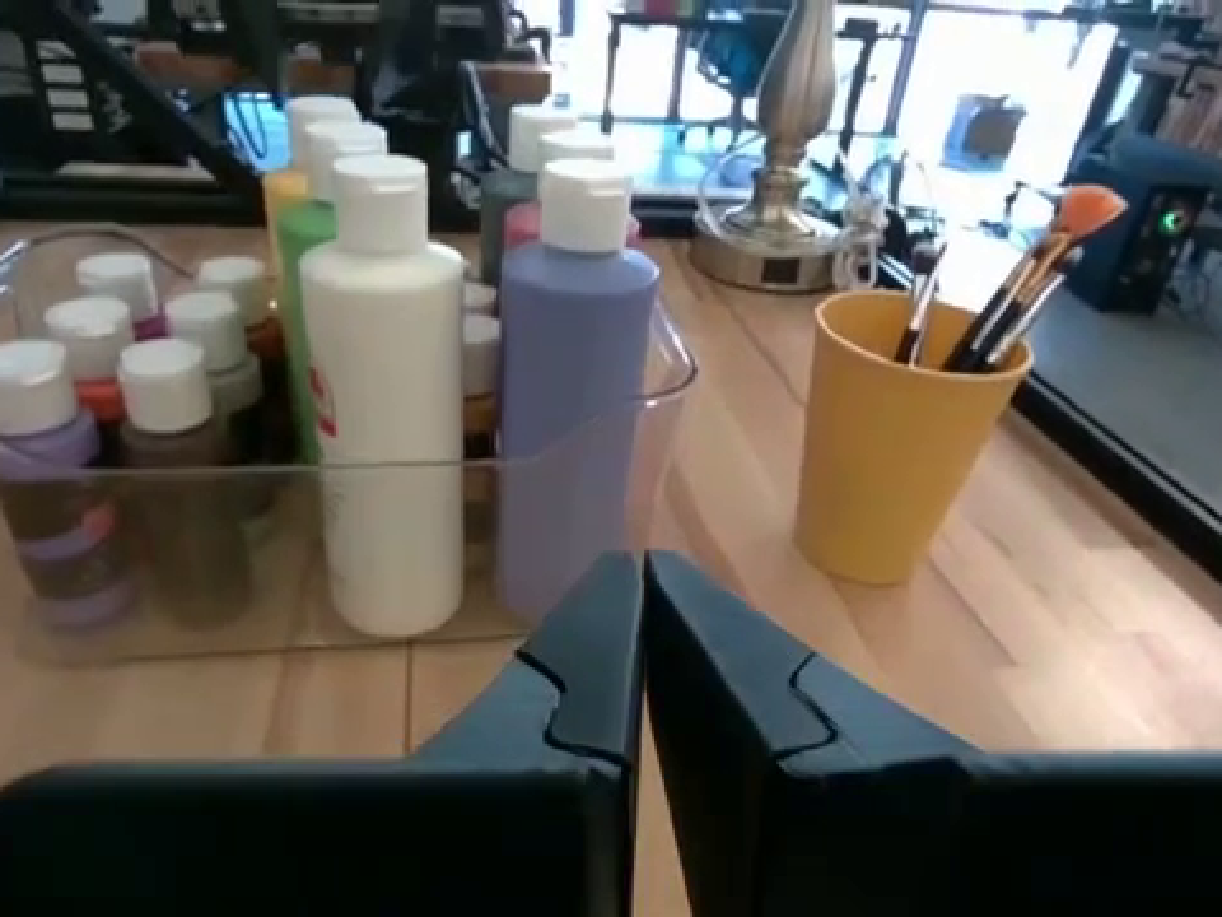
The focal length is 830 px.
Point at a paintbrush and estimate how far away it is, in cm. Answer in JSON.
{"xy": [1088, 207], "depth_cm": 30.0}
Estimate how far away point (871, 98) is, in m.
4.538
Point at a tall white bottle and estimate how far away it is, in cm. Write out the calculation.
Position in the image: (383, 278)
Endpoints: (316, 397), (462, 397)
Size in the image = 462 - 316 = 146 px
Physical size: about 4.4 cm
Depth = focal length * physical size / size in the image = 830 * 4.4 / 146 = 25.0 cm
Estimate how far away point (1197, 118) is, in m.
3.231
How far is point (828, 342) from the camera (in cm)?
30.9
